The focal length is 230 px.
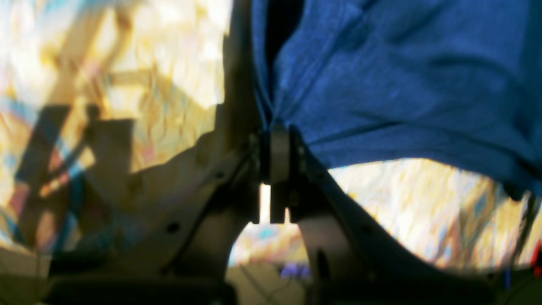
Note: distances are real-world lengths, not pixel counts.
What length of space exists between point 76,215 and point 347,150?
0.163 meters

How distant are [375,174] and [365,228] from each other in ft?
0.462

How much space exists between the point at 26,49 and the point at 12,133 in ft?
0.114

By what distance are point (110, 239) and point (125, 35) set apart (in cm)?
9.9

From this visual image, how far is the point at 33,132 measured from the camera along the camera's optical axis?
9.5 cm

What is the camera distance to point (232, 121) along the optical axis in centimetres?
13.0

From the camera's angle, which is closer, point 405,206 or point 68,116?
point 68,116

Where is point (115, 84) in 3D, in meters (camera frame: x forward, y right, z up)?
(0.104, -0.073, 0.032)

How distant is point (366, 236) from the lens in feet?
0.198

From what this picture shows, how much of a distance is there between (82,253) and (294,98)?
13.6cm

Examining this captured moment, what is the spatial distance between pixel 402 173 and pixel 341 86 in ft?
0.360

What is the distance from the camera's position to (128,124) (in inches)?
4.31

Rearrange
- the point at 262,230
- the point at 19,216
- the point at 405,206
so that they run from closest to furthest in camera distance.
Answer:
the point at 19,216 → the point at 262,230 → the point at 405,206

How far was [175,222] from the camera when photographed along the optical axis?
0.065m

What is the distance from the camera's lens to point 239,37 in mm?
122

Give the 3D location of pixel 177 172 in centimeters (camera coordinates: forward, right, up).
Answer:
(12.3, -5.2, -0.9)

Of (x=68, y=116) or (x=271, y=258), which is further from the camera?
(x=271, y=258)

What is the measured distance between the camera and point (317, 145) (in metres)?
0.158

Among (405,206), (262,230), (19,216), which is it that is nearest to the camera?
(19,216)

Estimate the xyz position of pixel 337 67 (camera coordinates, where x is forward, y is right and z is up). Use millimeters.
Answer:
(146, 39, 56)

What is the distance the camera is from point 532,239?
15.21 inches

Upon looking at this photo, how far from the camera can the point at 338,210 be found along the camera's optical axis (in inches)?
2.68

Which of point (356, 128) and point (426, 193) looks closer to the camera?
point (356, 128)
